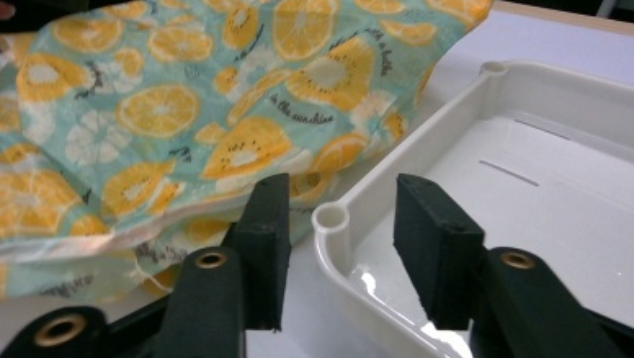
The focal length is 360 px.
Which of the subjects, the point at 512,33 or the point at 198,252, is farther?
the point at 512,33

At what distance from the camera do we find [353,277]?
183 mm

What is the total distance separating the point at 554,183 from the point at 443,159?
2.56 inches

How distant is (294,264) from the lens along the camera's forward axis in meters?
0.190

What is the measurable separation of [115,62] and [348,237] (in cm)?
22.1

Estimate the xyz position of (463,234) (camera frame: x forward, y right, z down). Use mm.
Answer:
(71, 29, 11)

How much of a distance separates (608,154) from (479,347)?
0.711 ft

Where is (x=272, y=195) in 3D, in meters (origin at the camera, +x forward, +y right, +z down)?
(0.089, -0.011, 0.004)

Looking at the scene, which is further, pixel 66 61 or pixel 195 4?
pixel 195 4

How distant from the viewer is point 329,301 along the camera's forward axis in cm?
17.4

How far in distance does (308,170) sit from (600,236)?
157 mm

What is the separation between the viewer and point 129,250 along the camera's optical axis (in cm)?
13.6

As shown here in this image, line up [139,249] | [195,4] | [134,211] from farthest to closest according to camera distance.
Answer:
[195,4] → [134,211] → [139,249]

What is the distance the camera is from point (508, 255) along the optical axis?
0.227 feet

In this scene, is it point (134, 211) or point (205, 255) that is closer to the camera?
point (205, 255)

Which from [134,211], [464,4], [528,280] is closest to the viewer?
[528,280]

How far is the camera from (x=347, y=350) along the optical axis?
0.157 meters

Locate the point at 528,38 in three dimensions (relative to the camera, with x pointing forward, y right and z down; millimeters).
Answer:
(337, 201, -133)

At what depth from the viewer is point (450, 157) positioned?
9.42 inches

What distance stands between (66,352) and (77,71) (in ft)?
0.853

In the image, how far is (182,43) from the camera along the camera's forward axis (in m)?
0.275

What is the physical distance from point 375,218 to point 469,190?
0.216ft

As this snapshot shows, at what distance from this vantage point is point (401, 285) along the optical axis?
0.584ft
